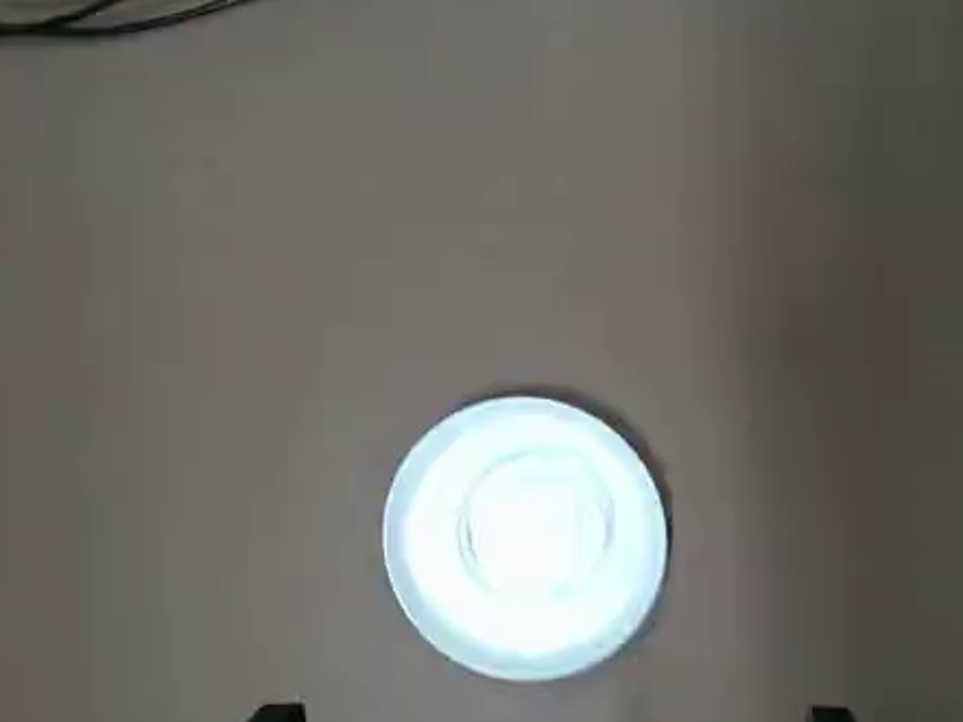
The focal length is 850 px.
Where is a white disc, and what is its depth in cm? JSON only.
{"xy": [522, 509], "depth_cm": 56.5}
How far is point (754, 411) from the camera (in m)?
0.558
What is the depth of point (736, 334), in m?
0.555
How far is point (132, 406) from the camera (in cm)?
58.0
